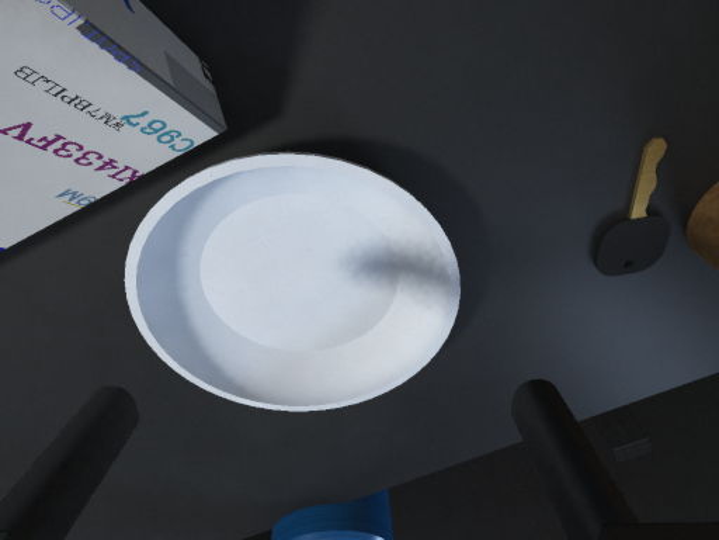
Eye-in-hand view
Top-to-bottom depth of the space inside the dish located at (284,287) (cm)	1.7
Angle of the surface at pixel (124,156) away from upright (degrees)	47
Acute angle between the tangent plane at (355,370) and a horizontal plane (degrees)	40
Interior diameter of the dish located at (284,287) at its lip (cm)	11.4
